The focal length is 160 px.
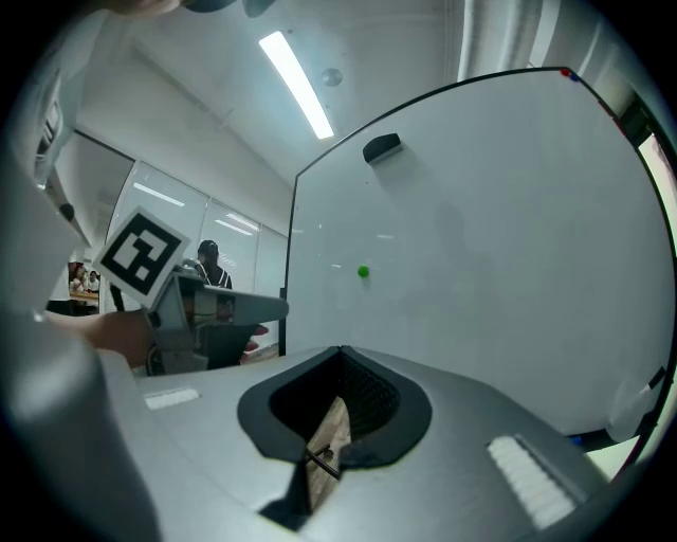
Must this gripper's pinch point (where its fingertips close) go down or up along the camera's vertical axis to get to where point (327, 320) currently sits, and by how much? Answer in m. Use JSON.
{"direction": "down", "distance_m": 0.108}

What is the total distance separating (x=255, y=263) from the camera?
8.917ft

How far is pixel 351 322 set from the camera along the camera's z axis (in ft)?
1.386

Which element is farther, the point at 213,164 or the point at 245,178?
the point at 245,178

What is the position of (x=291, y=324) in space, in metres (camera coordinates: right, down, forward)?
(-0.198, 0.229, 0.618)

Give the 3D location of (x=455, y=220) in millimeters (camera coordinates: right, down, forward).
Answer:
(234, -97, 276)

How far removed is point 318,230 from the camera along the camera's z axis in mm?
564

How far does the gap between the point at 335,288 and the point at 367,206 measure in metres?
0.254

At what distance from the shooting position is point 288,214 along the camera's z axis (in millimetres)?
3411

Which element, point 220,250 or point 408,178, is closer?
point 408,178

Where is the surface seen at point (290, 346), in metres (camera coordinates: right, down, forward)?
(-0.206, 0.325, 0.610)

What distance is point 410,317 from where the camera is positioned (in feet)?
1.047

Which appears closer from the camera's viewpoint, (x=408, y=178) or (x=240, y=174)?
(x=408, y=178)

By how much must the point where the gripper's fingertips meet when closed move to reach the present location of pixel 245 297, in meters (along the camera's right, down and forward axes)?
(-0.082, -0.025, 0.030)

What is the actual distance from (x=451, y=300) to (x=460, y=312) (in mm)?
30

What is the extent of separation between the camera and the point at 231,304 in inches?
5.01

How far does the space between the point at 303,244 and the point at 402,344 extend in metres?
0.492

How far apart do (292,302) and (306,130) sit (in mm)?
2487

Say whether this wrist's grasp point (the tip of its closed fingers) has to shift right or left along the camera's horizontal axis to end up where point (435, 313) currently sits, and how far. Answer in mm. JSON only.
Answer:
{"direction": "right", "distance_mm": 198}

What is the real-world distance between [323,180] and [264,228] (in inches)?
108.11

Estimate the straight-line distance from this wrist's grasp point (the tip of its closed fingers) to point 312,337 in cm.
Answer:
46.3

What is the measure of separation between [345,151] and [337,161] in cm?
4.6

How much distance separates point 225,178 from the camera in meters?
2.009

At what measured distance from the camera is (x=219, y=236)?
2058mm

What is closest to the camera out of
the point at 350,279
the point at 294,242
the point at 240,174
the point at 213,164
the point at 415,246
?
the point at 415,246

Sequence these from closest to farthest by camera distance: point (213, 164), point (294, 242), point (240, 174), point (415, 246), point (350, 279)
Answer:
point (415, 246) < point (350, 279) < point (294, 242) < point (213, 164) < point (240, 174)

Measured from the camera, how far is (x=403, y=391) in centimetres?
5.3
